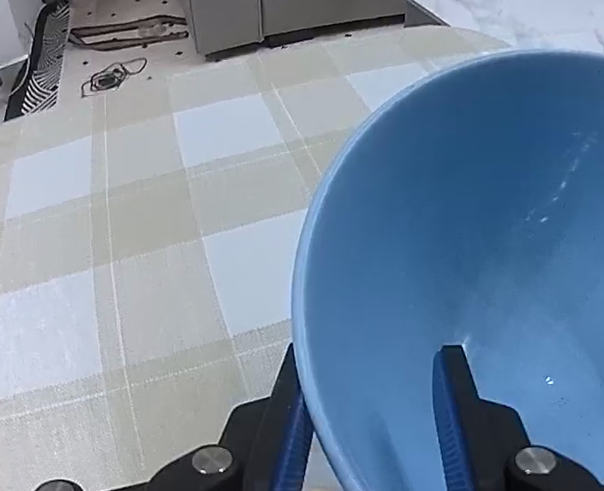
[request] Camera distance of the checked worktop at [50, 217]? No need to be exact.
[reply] 44 cm
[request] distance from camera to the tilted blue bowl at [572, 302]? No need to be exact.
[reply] 21 cm
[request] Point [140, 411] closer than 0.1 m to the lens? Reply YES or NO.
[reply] NO
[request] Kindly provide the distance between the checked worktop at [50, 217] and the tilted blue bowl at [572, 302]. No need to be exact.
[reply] 42 cm
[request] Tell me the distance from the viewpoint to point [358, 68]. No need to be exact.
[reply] 60 cm
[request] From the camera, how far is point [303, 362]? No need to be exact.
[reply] 12 cm
